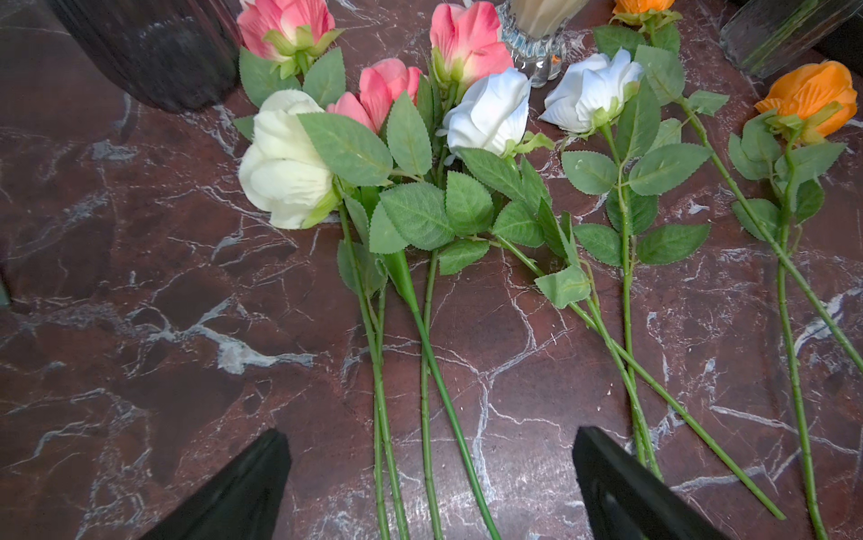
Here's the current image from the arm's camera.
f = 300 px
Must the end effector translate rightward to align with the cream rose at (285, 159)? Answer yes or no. No.
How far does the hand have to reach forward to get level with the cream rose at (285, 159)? Roughly 13.5 centimetres.
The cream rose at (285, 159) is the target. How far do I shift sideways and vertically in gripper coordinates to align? 9.1 centimetres to the left / 6.0 centimetres up.
